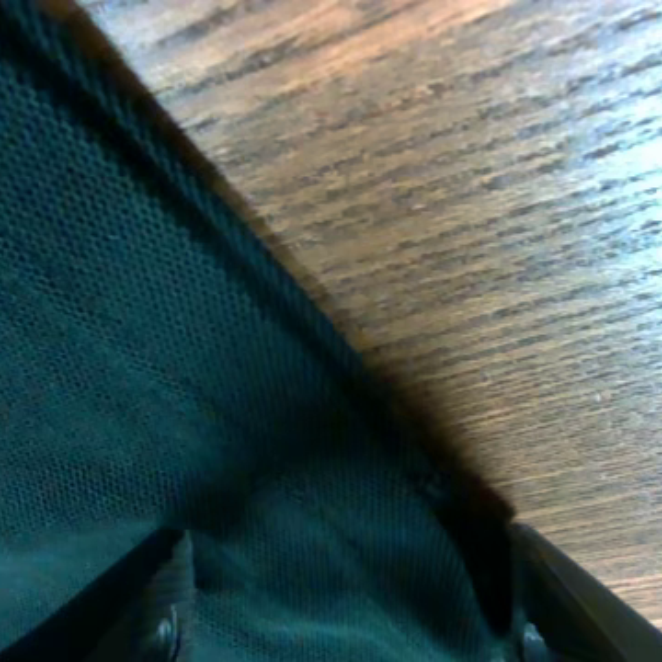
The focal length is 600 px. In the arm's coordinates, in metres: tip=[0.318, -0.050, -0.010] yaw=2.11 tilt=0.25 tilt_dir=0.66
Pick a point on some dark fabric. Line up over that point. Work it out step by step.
Dark fabric: pixel (70, 383)
Where the gripper would land: (355, 547)
Error right in the picture ~ -0.035 m
Error up in the picture ~ 0.036 m
Picture right, in the arm's axes = (cos(yaw), sin(yaw)) = (cos(2.11), sin(2.11)) = (-0.513, 0.858)
Picture up, in the arm's axes = (-sin(yaw), cos(yaw)) = (-0.858, -0.513)
Move = error right * picture right + error up * picture up = -0.035 * (-0.513, 0.858) + 0.036 * (-0.858, -0.513) = (-0.013, -0.048) m
Goal = tip + move = (0.318, -0.050) + (-0.013, -0.048) = (0.305, -0.098) m
Distance to move = sqrt((-0.013)**2 + (-0.048)**2) = 0.050 m
Lined up before the move (within 0.02 m)? 0.050 >= 0.02, so no
